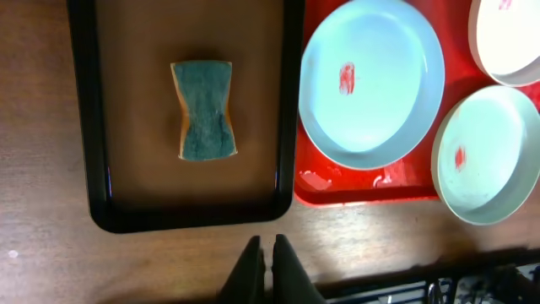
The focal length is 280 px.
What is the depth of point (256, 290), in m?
0.065
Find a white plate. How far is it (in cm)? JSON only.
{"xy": [486, 147], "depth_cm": 38.0}
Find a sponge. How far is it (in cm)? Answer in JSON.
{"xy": [201, 76], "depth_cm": 24.0}
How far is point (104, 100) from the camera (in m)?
0.251
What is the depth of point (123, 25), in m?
0.243
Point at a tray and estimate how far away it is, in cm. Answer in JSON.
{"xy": [156, 192], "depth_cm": 28.2}
